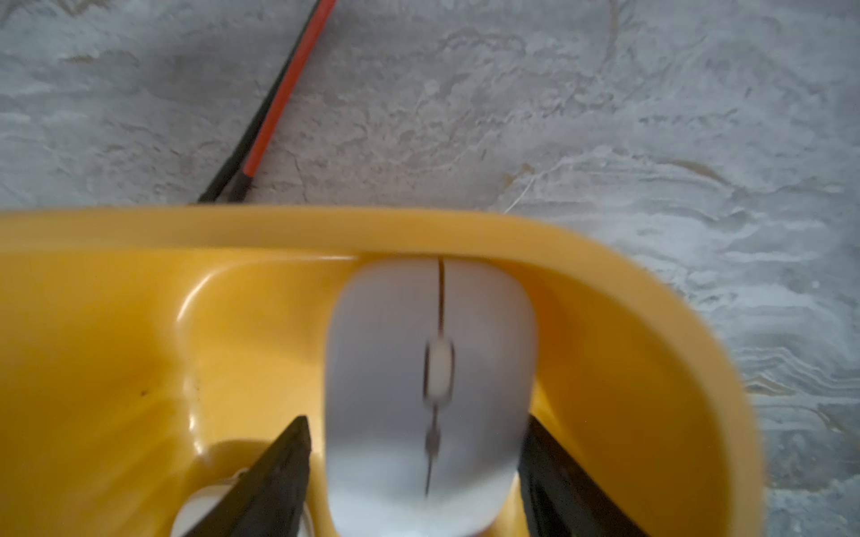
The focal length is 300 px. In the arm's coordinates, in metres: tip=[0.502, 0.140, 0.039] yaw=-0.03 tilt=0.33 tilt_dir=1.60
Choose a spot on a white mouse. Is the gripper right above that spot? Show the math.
White mouse: pixel (431, 347)
Spot straight below the gripper: (419, 434)
Gap right in the image ≈ 0.003 m
Gap up in the image ≈ 0.036 m
Image right, in the arm's axes = (cos(yaw), sin(yaw)) = (cos(-0.03), sin(-0.03)) = (1.000, -0.030)
Image up, in the arm's axes = (-sin(yaw), cos(yaw)) = (0.030, 1.000)
Move = gap right · image right + gap up · image up = 0.003 · (1.000, -0.030) + 0.036 · (0.030, 1.000) = (0.004, 0.036) m
New position = tip + move = (0.502, 0.140) + (0.004, 0.036) = (0.506, 0.176) m
Length of the move = √(0.004² + 0.036²) = 0.036 m
Lined up (within 0.02 m)? 0.036 ≥ 0.02, so no
